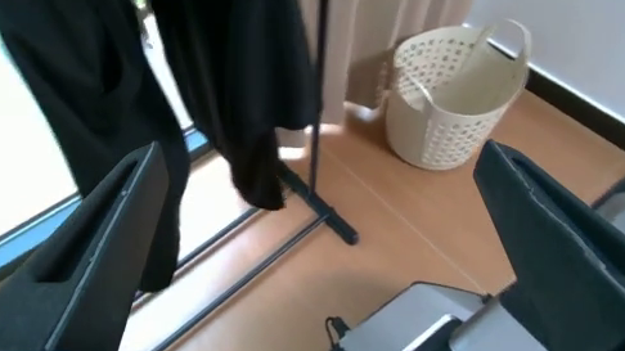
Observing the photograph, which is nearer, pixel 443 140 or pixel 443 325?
pixel 443 325

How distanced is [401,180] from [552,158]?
563 mm

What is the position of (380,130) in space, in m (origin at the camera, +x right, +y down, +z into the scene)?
(0.256, -0.173, 1.629)

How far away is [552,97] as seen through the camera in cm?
169.6

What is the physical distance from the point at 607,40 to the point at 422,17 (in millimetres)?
652

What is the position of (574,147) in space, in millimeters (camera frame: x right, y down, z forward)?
(965, -105, 1588)

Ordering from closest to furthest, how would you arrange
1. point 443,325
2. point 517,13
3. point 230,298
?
point 443,325, point 230,298, point 517,13

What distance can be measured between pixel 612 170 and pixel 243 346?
139.6cm

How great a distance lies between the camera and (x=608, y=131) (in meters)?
1.58

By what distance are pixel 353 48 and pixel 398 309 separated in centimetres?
77.6

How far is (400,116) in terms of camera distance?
135.8 centimetres

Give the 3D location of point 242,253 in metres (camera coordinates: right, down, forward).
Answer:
(-0.222, 0.246, 1.314)

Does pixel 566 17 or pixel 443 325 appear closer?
pixel 443 325

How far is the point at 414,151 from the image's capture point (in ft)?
4.66

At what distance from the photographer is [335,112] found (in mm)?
1455

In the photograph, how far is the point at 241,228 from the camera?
136.5 cm

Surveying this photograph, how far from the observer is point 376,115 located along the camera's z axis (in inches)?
65.78

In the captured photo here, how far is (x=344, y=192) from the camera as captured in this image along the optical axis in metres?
1.47

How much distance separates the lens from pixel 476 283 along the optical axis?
1278mm

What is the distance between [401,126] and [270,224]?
534mm

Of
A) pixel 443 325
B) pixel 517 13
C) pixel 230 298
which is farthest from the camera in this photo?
pixel 517 13

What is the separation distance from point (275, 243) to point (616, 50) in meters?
1.30

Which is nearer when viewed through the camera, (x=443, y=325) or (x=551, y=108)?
(x=443, y=325)
